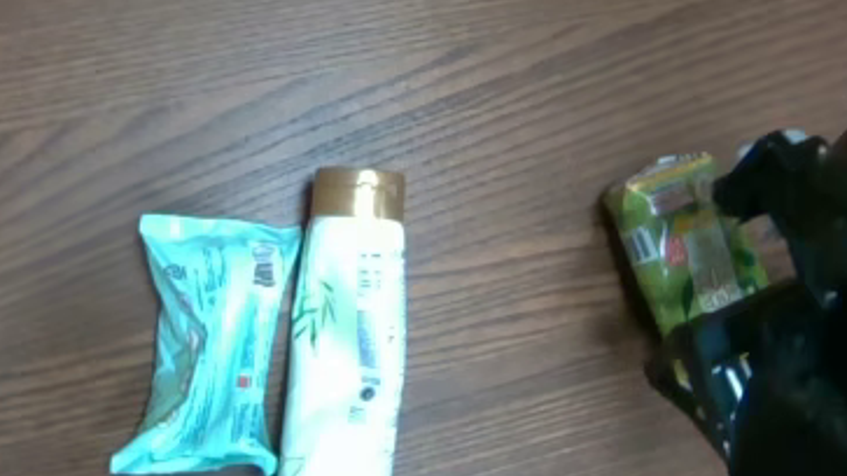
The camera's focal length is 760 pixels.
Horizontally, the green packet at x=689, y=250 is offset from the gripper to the right.
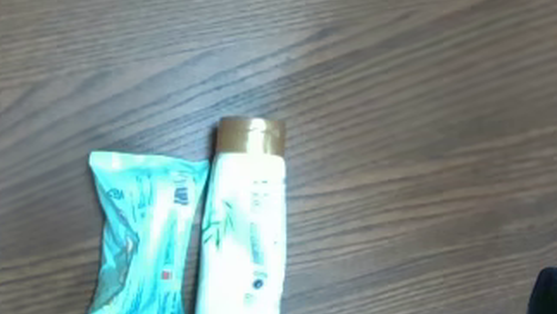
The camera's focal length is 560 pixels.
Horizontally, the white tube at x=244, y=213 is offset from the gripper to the right.
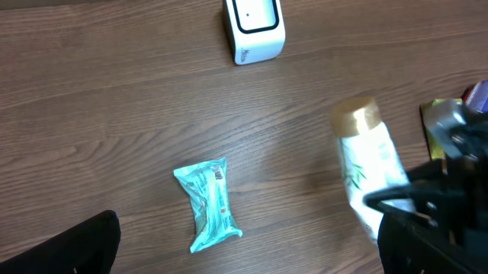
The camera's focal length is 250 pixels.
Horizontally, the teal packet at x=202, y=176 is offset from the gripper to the left.
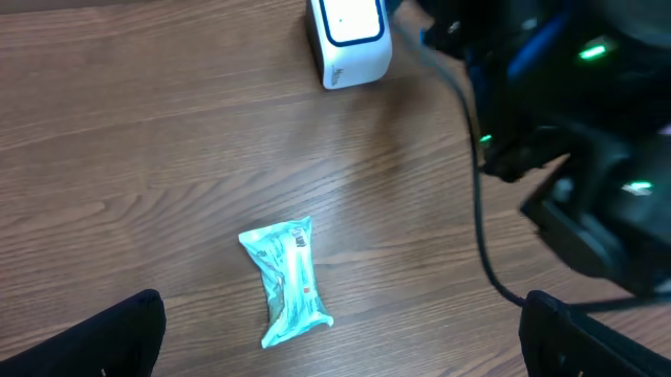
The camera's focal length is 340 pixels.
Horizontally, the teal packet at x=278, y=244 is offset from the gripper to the left.
